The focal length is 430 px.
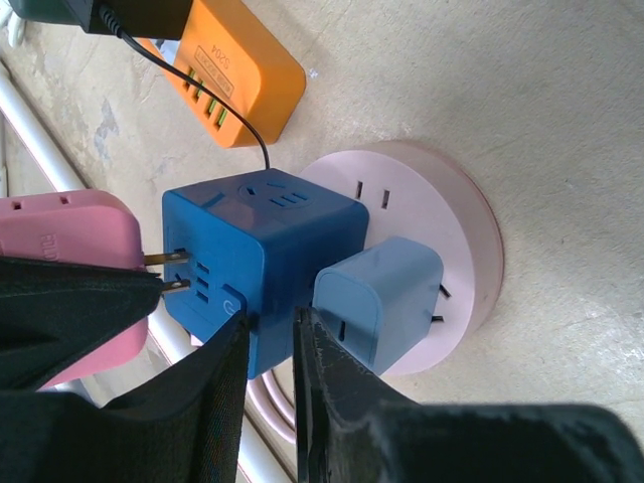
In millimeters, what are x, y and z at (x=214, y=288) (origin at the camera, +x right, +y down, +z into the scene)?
(-39, 17, 157)

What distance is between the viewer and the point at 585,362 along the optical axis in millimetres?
167

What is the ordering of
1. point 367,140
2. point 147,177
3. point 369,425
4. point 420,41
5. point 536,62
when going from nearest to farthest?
1. point 369,425
2. point 536,62
3. point 420,41
4. point 367,140
5. point 147,177

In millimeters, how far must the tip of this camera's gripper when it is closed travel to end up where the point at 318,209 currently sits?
43

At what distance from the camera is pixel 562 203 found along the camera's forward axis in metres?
0.158

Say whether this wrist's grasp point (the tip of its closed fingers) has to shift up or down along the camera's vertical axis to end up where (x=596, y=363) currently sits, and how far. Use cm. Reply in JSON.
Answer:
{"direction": "down", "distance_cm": 2.0}

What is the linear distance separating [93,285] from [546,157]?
0.519 ft

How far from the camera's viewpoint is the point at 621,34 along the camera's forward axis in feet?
0.446

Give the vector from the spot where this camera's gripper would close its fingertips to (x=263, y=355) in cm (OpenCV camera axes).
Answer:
(-0.6, 1.6, 0.8)

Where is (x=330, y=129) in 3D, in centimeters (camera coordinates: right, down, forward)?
(0.4, -5.5, 21.4)

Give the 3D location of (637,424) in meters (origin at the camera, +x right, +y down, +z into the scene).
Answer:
(0.114, 0.066, 0.161)

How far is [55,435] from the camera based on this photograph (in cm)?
3.1

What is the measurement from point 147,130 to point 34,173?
0.297 metres

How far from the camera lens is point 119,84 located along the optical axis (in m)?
0.332

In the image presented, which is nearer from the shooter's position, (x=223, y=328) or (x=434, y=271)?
(x=223, y=328)

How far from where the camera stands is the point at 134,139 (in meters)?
0.339

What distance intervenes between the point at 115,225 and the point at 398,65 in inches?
5.10

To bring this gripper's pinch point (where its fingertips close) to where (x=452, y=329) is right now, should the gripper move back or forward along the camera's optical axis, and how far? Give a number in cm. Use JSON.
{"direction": "forward", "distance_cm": 1.9}

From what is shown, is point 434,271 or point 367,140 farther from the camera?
point 367,140

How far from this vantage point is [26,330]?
0.398 feet

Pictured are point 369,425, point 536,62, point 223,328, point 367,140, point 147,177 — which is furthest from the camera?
point 147,177

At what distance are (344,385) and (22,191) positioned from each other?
0.652m

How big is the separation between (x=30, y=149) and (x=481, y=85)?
441 mm

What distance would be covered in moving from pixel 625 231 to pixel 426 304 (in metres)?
0.070

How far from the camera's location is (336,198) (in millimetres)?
176

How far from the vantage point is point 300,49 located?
0.213m

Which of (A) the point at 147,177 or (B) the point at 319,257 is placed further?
(A) the point at 147,177
